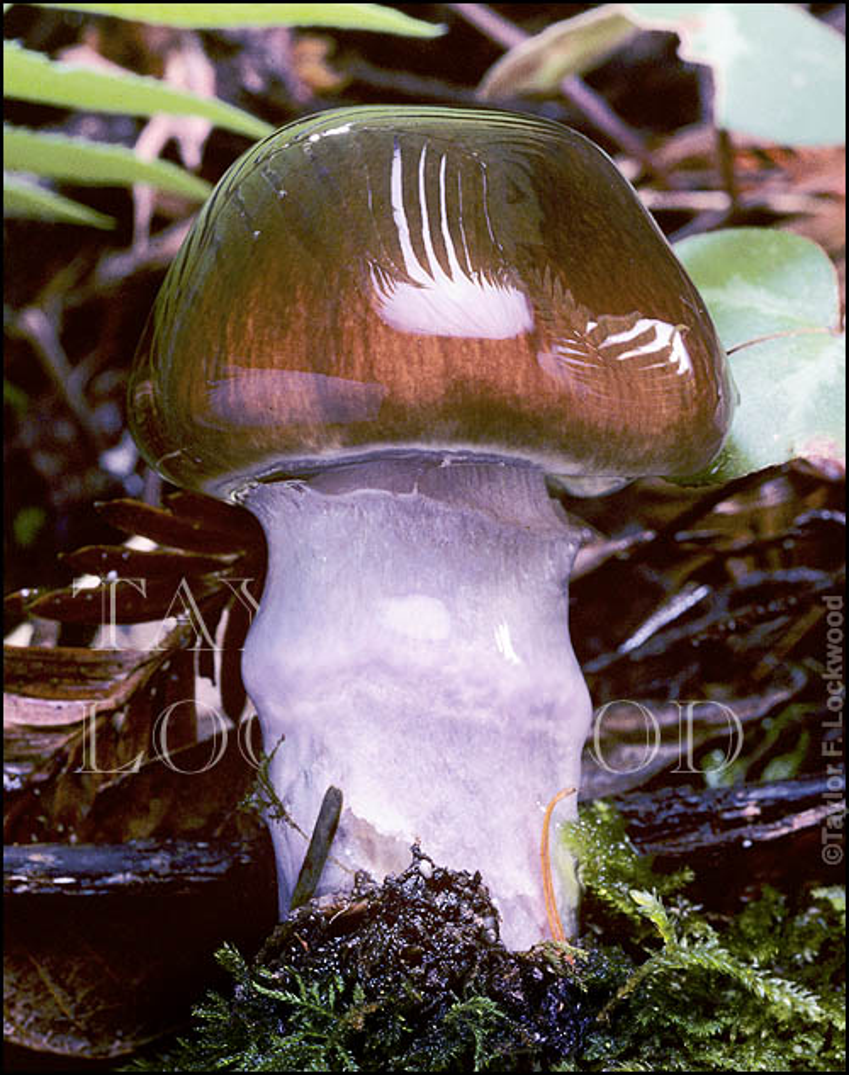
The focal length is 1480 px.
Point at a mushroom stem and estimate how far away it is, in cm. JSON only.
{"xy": [423, 673], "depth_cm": 15.7}
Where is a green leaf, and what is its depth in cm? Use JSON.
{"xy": [775, 343], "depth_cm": 17.4}
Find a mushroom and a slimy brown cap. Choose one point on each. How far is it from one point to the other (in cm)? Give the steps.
Mushroom: pixel (421, 461), depth ≈ 15.6 cm
Slimy brown cap: pixel (425, 311), depth ≈ 14.2 cm
Gap in the image plane ≈ 1.4 cm
Depth gap = 15.6 − 14.2 = 1.4 cm
Total distance = √(gap in the image plane² + depth gap²) = √(1.4² + 1.4²) = 2.0 cm
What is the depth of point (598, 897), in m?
0.165
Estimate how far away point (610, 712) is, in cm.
20.4
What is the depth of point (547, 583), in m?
0.167
